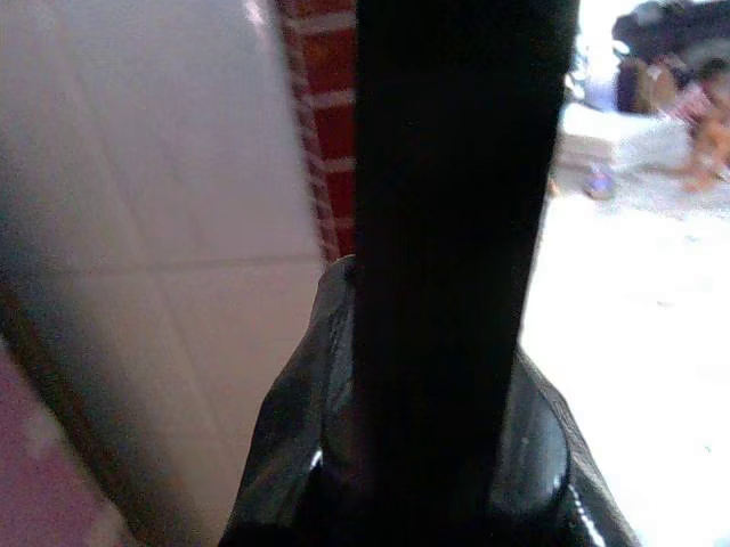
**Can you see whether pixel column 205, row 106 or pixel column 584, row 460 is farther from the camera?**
pixel column 205, row 106

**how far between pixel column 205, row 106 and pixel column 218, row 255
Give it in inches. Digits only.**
5.4

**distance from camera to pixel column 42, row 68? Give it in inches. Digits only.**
15.1

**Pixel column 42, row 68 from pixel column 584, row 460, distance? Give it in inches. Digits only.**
18.8

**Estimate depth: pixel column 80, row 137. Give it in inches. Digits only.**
16.0

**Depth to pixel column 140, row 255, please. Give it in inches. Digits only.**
18.0

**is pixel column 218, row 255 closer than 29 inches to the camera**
Yep.

